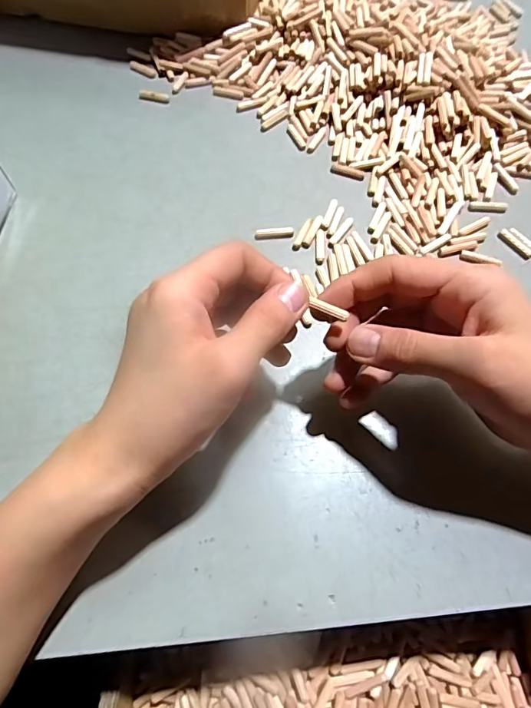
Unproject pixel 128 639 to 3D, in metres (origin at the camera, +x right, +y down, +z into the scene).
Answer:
(-0.071, 0.149, 0.234)

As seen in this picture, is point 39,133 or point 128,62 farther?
point 128,62

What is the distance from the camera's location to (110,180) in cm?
37.5

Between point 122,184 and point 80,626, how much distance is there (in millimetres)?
316

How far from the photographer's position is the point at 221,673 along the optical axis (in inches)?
12.37

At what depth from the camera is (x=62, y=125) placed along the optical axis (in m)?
0.40

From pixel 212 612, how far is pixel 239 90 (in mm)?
425

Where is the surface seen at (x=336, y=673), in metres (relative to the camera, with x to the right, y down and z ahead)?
(0.047, 0.213, 0.300)

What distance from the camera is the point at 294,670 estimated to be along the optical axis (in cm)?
30.1

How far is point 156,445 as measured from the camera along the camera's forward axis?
19.5 cm

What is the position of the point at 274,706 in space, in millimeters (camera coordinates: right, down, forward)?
(6, 233, 297)

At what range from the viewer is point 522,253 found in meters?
0.34

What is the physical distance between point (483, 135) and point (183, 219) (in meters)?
0.26

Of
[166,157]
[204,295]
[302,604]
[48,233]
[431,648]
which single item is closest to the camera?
[204,295]

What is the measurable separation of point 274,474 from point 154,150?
296 millimetres

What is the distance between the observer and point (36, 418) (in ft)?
0.94

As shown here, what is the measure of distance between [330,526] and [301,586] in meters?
0.04

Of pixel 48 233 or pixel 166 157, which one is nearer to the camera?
pixel 48 233

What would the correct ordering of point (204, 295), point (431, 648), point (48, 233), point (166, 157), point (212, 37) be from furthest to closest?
1. point (212, 37)
2. point (166, 157)
3. point (48, 233)
4. point (431, 648)
5. point (204, 295)

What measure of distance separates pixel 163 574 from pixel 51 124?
38.5 cm

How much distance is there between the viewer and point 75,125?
0.40 metres

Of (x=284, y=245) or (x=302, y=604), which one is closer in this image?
(x=302, y=604)

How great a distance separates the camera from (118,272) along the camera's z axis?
13.11 inches
